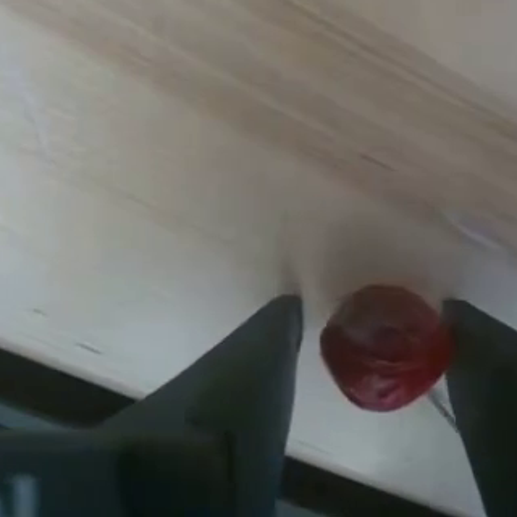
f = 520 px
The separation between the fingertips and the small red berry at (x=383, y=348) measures 1.9 cm.
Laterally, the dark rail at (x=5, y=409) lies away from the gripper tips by 8.3 cm left.
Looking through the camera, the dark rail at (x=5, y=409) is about 11.7 cm away.
